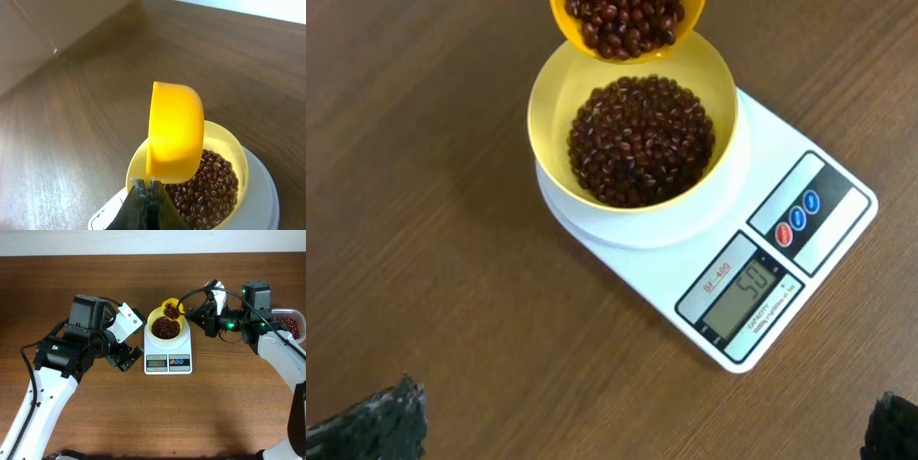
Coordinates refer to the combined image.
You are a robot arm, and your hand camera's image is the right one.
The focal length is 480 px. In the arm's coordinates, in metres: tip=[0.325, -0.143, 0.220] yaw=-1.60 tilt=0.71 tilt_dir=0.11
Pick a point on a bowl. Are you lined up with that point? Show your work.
Bowl: pixel (550, 128)
Where the gripper would land, going straight down: (688, 384)
Offset right in the image ≈ -0.081 m
Offset up in the image ≈ 0.150 m
Image right, in the arm's axes = (cos(yaw), sin(yaw)) = (cos(-1.60), sin(-1.60)) = (-0.029, -1.000)
Image up, in the arm's axes = (-sin(yaw), cos(yaw)) = (1.000, -0.029)
Move = offset right × image right + offset up × image up = -0.081 × (-0.029, -1.000) + 0.150 × (1.000, -0.029) = (0.152, 0.077) m
New position = tip + move = (0.325, -0.143) + (0.152, 0.077) = (0.477, -0.066) m
Length of the move = √(0.152² + 0.077²) = 0.170 m
Lined up (within 0.02 m)? 0.170 ≥ 0.02, so no
